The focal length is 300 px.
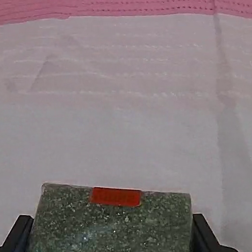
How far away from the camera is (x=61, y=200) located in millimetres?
109

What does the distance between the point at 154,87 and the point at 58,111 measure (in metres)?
0.06

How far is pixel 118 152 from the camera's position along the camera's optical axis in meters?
0.16

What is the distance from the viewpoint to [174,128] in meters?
0.17

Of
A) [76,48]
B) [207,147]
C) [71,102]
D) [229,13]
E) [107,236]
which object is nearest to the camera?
[107,236]

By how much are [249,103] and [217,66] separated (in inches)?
1.67

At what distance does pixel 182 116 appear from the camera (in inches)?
6.83

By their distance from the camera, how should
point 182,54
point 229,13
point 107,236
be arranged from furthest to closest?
point 229,13, point 182,54, point 107,236

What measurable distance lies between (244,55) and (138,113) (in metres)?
0.10

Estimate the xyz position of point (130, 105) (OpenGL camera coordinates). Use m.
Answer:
(0.003, 0.013, -0.184)

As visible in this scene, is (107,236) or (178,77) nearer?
(107,236)

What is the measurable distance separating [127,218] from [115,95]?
0.341 ft

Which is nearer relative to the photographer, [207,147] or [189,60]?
[207,147]

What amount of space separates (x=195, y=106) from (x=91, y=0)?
198mm

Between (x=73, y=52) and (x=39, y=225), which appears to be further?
(x=73, y=52)

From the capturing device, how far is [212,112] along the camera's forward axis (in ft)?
0.57

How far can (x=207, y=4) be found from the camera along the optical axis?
0.917 feet

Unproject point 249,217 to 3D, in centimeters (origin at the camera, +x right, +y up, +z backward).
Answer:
(5.7, -4.1, -12.5)

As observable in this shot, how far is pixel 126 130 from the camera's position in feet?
0.56

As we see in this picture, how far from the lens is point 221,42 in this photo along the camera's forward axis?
0.23m

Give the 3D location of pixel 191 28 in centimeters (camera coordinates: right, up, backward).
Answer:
(5.7, 8.5, -24.6)

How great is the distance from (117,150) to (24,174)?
5.2 centimetres

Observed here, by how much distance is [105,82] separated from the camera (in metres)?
0.20
